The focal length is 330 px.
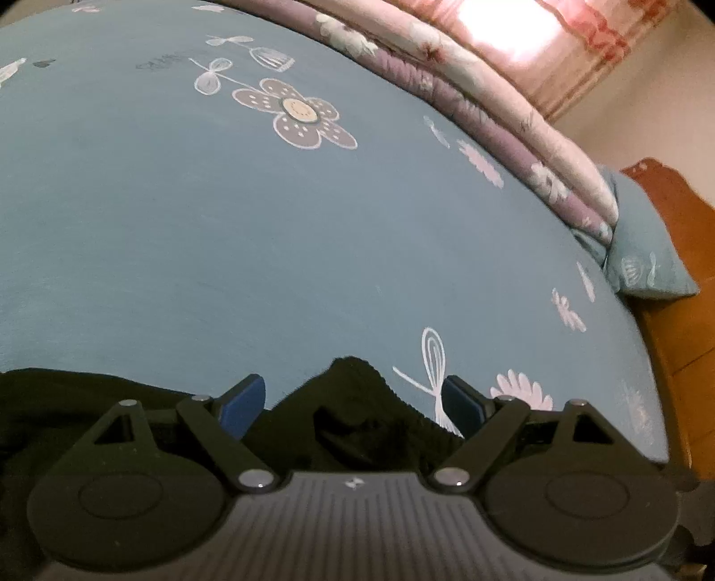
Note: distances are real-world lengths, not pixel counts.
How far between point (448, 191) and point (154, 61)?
48.2cm

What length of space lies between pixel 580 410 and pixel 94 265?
254mm

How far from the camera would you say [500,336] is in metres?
0.35

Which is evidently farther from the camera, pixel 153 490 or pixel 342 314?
pixel 342 314

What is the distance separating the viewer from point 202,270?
0.20 m

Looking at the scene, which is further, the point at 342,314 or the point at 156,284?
the point at 342,314

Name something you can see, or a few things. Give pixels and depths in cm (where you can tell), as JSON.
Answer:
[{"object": "wooden headboard", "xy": [680, 224]}, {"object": "blue flowered sheet", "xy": [224, 233], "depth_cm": 22.9}, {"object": "blue pillow", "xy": [644, 251]}, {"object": "rolled floral quilt", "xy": [470, 90], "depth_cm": 73.0}]

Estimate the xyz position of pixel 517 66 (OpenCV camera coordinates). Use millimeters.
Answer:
(1134, -1624, 1662)

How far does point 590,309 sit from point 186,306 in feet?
2.51

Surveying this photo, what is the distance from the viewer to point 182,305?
18.5 centimetres

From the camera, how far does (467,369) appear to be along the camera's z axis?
28.8 cm

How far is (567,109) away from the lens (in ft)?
5.78

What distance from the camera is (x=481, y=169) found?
665 mm

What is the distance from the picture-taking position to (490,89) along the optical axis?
71.2cm

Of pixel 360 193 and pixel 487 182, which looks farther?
pixel 487 182

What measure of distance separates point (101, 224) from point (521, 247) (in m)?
0.60

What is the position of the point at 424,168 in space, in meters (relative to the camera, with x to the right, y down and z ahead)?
(0.111, -0.208, 0.485)

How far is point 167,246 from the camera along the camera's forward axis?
0.650 ft
